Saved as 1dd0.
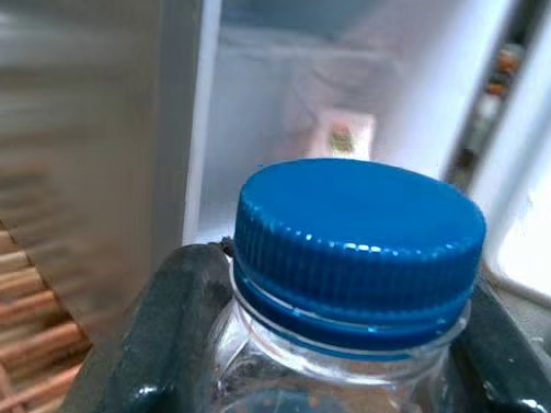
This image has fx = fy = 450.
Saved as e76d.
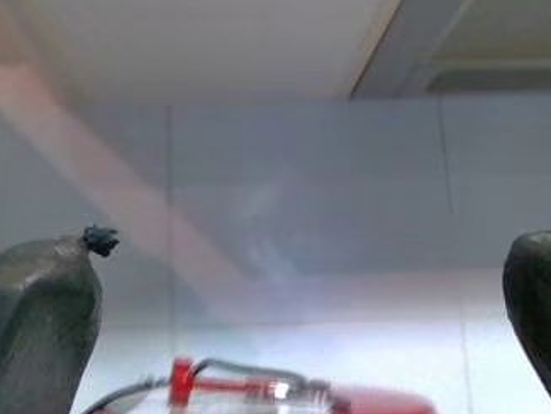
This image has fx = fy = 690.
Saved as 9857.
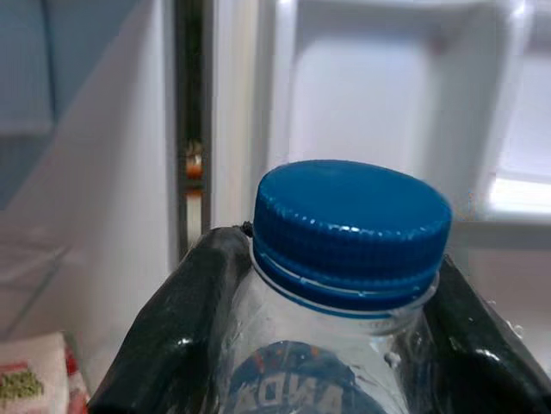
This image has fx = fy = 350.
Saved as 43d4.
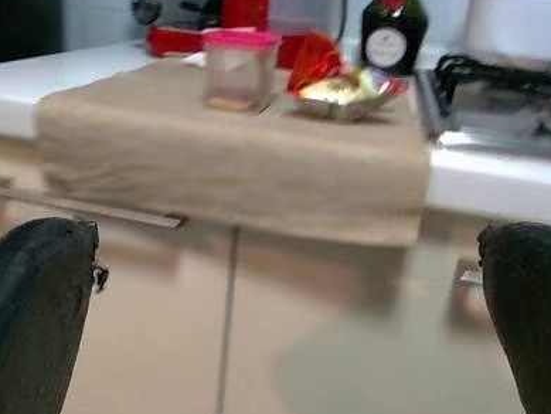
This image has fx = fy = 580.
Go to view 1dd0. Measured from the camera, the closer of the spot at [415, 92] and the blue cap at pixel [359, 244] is the blue cap at pixel [359, 244].
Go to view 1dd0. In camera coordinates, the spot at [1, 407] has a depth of 28.9 cm.
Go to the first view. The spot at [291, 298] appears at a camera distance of 6.0 cm.
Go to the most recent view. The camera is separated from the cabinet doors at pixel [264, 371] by 54.4 cm.
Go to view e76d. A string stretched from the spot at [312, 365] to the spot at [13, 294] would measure 66.0 cm.
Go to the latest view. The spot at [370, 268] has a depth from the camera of 48.3 cm.
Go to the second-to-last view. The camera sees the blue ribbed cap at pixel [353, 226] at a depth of 5.5 cm.
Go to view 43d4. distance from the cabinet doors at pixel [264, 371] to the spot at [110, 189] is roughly 22.3 cm
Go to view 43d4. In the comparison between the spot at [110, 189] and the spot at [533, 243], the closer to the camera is the spot at [533, 243].
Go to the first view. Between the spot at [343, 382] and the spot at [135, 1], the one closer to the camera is the spot at [343, 382].
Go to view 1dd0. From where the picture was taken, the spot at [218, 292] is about 7.4 cm away.
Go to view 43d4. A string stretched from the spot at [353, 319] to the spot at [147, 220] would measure 19.8 cm.
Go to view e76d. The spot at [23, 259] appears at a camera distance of 8.1 cm.
